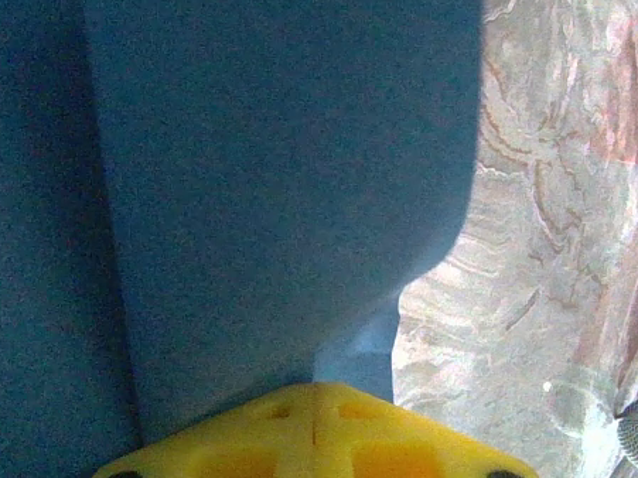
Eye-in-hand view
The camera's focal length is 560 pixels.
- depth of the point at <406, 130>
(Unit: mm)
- 92 millimeters
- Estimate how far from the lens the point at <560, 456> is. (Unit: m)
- 0.292 meters
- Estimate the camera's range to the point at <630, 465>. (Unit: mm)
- 606 millimeters
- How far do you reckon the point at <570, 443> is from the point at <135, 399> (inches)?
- 11.6 inches
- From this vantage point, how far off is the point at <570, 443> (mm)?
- 303 millimeters
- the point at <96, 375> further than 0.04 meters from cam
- yes
